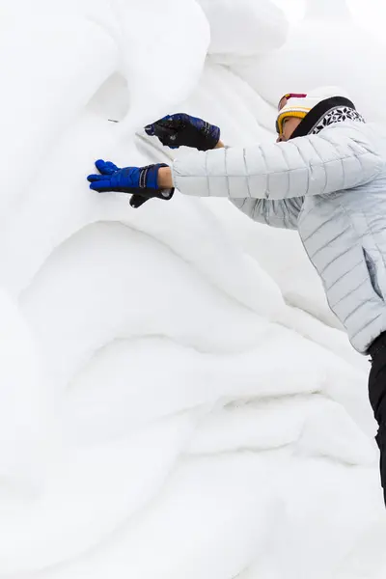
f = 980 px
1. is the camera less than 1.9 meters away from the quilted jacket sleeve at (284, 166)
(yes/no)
No.
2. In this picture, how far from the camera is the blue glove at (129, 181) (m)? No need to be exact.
2.60 meters.
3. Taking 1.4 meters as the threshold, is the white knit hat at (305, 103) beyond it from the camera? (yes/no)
Yes.
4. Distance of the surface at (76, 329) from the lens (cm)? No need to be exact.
257 centimeters.
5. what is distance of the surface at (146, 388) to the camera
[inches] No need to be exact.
106 inches.
